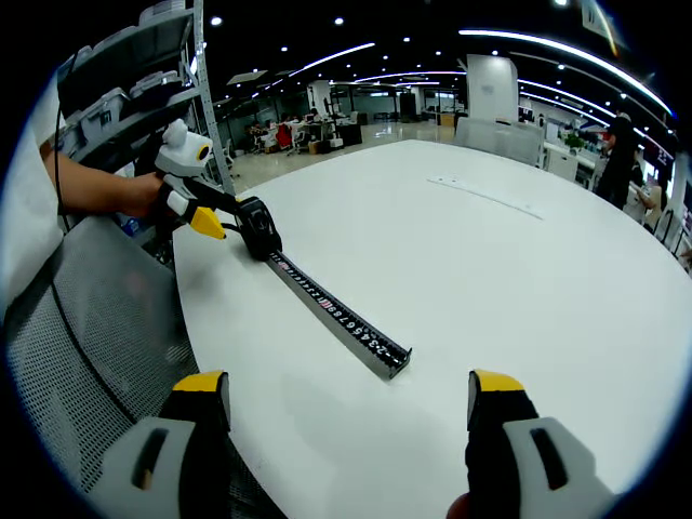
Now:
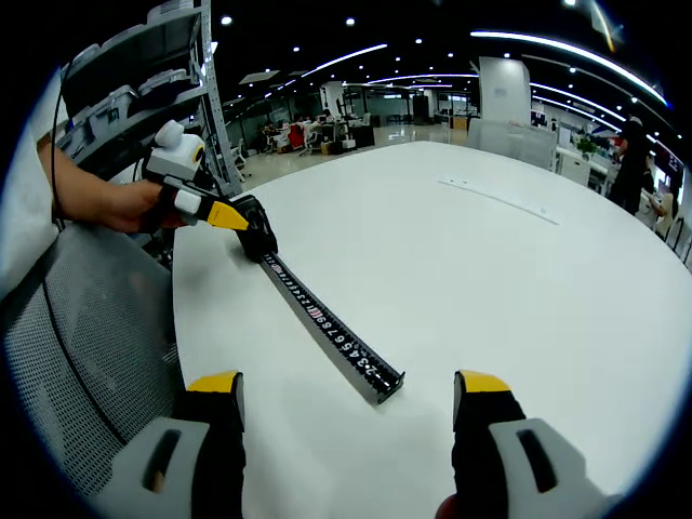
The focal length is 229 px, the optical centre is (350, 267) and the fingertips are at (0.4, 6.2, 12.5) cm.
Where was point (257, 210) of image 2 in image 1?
[263, 211]
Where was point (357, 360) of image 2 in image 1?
[368, 342]
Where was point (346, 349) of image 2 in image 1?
[357, 333]
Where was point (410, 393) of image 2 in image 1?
[416, 370]
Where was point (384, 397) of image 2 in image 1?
[395, 372]
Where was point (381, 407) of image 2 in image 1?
[392, 381]
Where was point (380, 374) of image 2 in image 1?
[389, 353]
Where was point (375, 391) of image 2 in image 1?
[387, 367]
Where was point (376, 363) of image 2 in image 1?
[386, 344]
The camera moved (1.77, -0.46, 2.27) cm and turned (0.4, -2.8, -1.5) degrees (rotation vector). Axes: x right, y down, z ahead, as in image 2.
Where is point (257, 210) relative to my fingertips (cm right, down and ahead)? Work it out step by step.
In image 1: (263, 211)
Lens distortion: small
Corrected for the turn = (263, 211) rotated by (-0.4, 2.8, 1.5) degrees = (277, 212)
Disparity in x = 277 - 257 = 20 px
Pixels from centre = 277 - 350 = -73 px
Depth = (focal length * move right - pixels from centre * move ahead) / disparity = (229 * 1.77 - (-73) * 2.27) / 20 = (405.33 - (-165.71)) / 20 = 571.04 / 20 = 28.6 cm
Right of the camera: about -12.6 cm
Down from the camera: about -7.8 cm
From the fingertips = (right, down, depth) - fingertips = (-12.6, -7.8, 28.6) - (0.4, 6.2, 12.5) = (-13.0, -14.0, 16.1) cm
If I closed now, would that point be between the fingertips? no
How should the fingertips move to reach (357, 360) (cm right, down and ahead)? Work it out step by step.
In image 1: (368, 342)
Lens distortion: small
Corrected for the turn = (368, 342) rotated by (-0.4, 2.8, 1.5) degrees = (377, 345)
Disparity in x = 377 - 357 = 20 px
Pixels from centre = 377 - 350 = 27 px
Depth = (focal length * move right - pixels from centre * move ahead) / disparity = (229 * 1.77 - 27 * 2.27) / 20 = (405.33 - 61.29) / 20 = 344.04 / 20 = 17.2 cm
Right of the camera: about 0.5 cm
Down from the camera: about 7.4 cm
From the fingertips = (right, down, depth) - fingertips = (0.5, 7.4, 17.2) - (0.4, 6.2, 12.5) = (0.1, 1.2, 4.7) cm
If I closed now, would that point be between the fingertips? no
